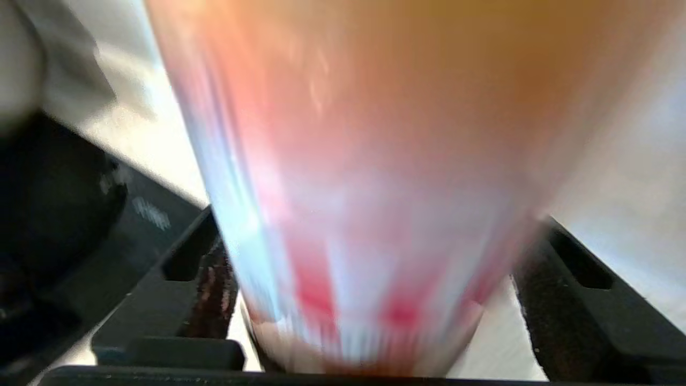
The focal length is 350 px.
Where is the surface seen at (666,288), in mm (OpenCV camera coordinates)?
(186, 52, 198)

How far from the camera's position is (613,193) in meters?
0.192

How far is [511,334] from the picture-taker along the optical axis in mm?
198

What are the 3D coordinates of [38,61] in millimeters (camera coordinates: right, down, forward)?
(-243, -108, 272)

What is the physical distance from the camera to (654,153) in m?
0.169

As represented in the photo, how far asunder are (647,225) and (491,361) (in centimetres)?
11.5

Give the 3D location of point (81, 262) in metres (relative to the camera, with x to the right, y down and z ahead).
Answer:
(-0.163, 0.041, 0.213)

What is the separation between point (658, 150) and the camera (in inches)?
6.61

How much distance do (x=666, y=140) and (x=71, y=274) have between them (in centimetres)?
33.0

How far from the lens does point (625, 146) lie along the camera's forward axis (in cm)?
17.4

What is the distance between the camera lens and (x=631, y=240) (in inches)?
7.80

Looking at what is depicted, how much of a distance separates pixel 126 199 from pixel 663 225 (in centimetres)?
33.9

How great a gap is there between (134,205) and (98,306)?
7.6cm

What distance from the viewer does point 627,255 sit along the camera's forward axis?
202mm

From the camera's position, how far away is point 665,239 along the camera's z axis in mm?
190

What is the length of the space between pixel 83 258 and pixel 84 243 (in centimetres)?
1.3

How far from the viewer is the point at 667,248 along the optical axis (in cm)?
19.1

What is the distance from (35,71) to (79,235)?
15.0 centimetres
